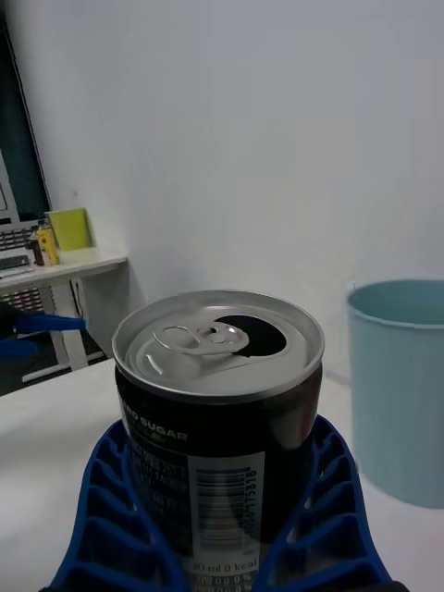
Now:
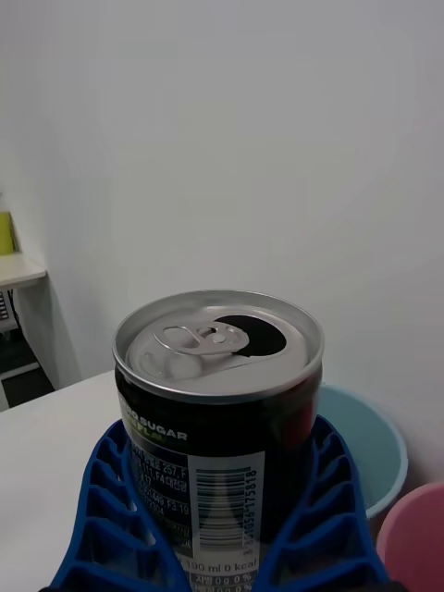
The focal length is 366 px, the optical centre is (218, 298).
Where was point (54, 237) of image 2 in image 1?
[140, 222]
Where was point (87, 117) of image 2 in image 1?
[195, 108]
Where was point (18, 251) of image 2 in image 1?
[92, 245]
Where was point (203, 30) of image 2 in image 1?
[327, 25]
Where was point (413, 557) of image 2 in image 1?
out of view
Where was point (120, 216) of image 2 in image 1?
[225, 188]
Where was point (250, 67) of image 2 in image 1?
[371, 48]
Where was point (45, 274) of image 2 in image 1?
[125, 260]
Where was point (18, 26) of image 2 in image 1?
[124, 42]
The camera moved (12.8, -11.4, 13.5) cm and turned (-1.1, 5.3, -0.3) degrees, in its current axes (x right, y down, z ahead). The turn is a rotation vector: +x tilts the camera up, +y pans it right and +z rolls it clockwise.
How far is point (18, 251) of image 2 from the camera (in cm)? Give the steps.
Same point in image 1: (92, 245)
Lens distortion: small
Corrected for the turn = (92, 245) rotated by (1.1, -5.3, 0.3) degrees = (53, 235)
Parallax in x = 53 - 18 = 35 px
Pixels from centre = 53 - 218 = -165 px
Depth = (focal length * move right - pixels from centre * move ahead) / parallax = (366 * 12.8 - (-165) * 13.5) / 35 = (4684.8 - (-2227.5)) / 35 = 6912.3 / 35 = 197.5 cm
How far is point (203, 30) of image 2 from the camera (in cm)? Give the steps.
Same point in image 1: (327, 25)
Lens distortion: too large to triangulate
Depth by eye ~ 38.7 cm
